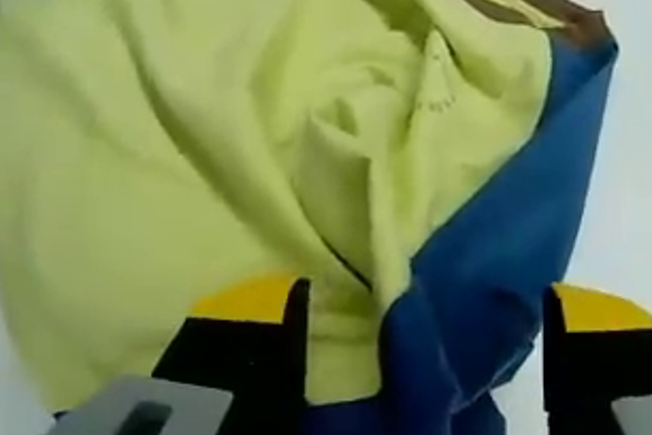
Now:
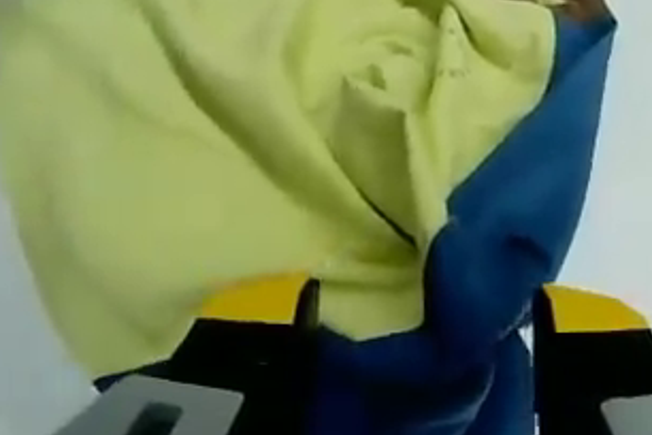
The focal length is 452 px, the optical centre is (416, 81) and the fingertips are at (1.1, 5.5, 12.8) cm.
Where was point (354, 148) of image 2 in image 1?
[318, 191]
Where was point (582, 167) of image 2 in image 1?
[575, 206]
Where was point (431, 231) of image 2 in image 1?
[388, 297]
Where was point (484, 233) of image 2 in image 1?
[460, 287]
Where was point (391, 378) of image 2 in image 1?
out of view
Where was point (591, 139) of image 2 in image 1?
[586, 176]
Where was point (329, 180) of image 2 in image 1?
[291, 224]
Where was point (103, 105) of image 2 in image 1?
[74, 125]
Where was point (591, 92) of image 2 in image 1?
[588, 125]
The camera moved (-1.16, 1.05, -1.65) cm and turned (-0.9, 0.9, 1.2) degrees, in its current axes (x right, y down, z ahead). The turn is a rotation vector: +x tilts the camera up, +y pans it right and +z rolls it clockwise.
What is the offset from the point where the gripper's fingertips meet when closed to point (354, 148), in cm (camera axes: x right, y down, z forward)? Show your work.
In image 1: (318, 191)
Lens distortion: small
With the camera's turn undone = (318, 191) rotated by (0.9, -0.9, -1.2) degrees = (313, 186)
Parallax in x = 313 - 354 = -41 px
Pixels from centre = 313 - 416 = -103 px
Depth = (focal length * move right - pixels from centre * move ahead) / parallax = (452 * (-1.16) - (-103) * (-1.65)) / (-41) = (-524.32 - 169.95) / (-41) = -694.27 / (-41) = 16.9 cm
Right of the camera = (x - centre x) * depth / focal length = (354 - 416) * 16.9 / 452 = -2.3 cm
Down from the camera = (y - centre y) * depth / focal length = (148 - 81) * 16.9 / 452 = 2.5 cm
Offset = (right, down, depth) - fingertips = (-2.3, 2.5, 16.9) - (1.1, 5.5, 12.8) = (-3.4, -3.0, 4.1) cm
If I closed now, would that point be between the fingertips? no
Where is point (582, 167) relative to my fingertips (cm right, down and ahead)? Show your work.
In image 1: (575, 206)
Lens distortion: too large to triangulate
Depth: about 18.1 cm
Right of the camera: about 7.1 cm
Down from the camera: about 3.7 cm
Offset = (right, down, depth) - fingertips = (7.1, 3.7, 18.1) - (1.1, 5.5, 12.8) = (6.0, -1.8, 5.3) cm
If I closed now, would that point be between the fingertips? no
